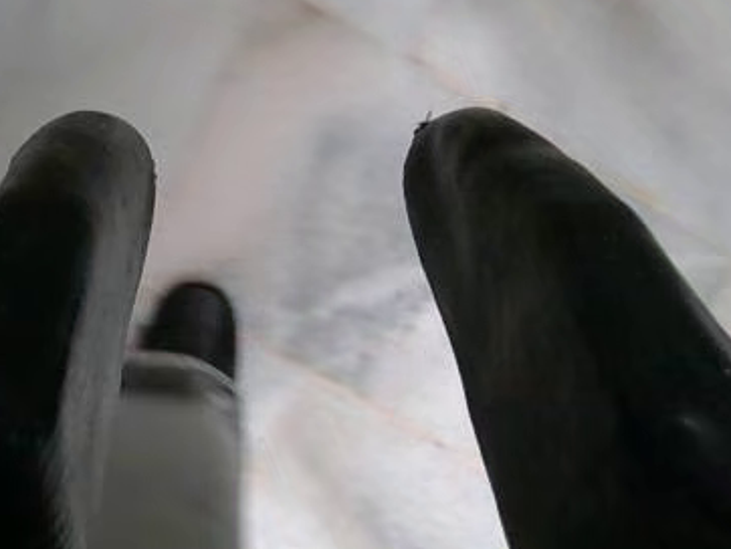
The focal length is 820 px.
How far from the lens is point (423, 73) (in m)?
0.64

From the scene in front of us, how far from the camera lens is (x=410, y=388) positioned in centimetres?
66.0

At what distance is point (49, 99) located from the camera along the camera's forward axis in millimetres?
590

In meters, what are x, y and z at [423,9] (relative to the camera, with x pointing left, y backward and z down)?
(-0.043, -0.637, -0.209)

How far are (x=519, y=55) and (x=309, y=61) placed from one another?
16.8 cm

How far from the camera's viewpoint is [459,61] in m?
0.65

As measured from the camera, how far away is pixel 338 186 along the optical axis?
0.64 m

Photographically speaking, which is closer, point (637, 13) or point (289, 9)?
point (289, 9)

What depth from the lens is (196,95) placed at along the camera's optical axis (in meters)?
0.61

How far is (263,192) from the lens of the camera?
626mm

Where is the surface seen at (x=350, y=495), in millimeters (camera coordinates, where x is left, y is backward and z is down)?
(14, -660, 176)

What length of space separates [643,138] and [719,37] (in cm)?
10.2

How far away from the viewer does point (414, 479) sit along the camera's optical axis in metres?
0.67

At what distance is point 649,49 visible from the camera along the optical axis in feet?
2.21

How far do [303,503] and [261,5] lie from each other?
395mm

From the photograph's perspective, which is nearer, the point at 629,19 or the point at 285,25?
the point at 285,25

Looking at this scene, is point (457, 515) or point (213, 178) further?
point (457, 515)

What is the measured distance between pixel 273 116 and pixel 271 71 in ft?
0.11

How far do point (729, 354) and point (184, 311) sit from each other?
554mm

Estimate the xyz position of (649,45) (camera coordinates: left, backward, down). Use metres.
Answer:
(-0.225, -0.675, -0.185)

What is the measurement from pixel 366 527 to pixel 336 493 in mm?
38
